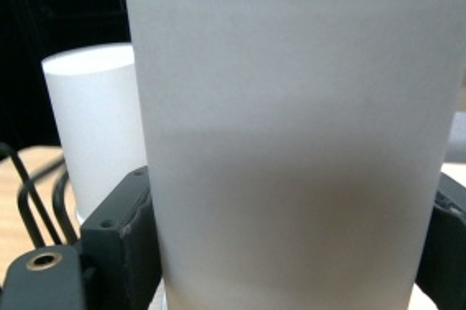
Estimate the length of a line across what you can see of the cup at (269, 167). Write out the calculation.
Real size ≈ 5.1 cm
Edges: (150, 167), (438, 167)
Size in the image = 438 - 150 = 288 px
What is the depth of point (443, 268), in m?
0.078
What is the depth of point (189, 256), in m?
0.067
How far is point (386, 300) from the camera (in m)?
0.069
